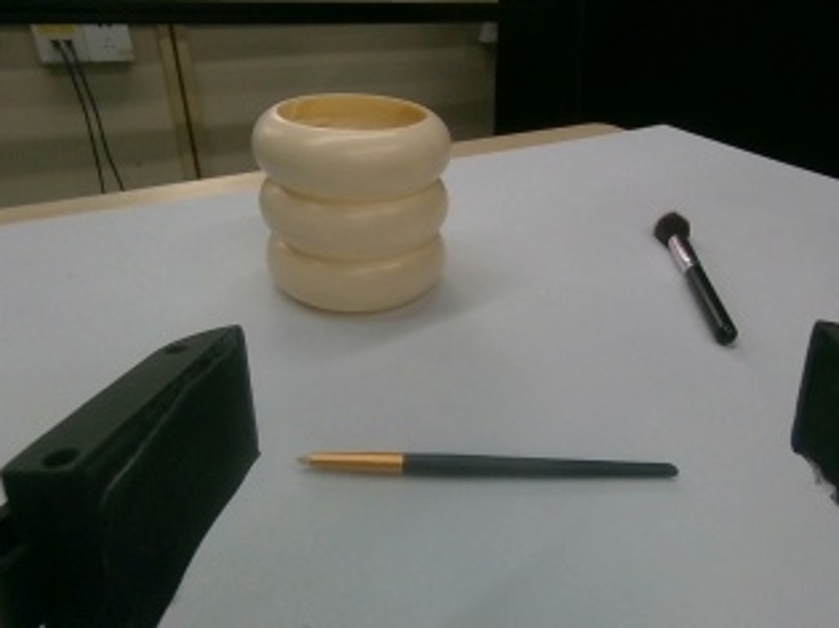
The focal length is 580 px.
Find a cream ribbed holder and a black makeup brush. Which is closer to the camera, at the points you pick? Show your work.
Cream ribbed holder: pixel (350, 147), depth ≈ 26.9 cm
Black makeup brush: pixel (672, 230), depth ≈ 41.9 cm
Depths: 26.9 < 41.9
Closer to the camera: cream ribbed holder
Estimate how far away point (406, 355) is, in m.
0.292
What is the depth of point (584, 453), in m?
0.242
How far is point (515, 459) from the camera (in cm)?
23.0
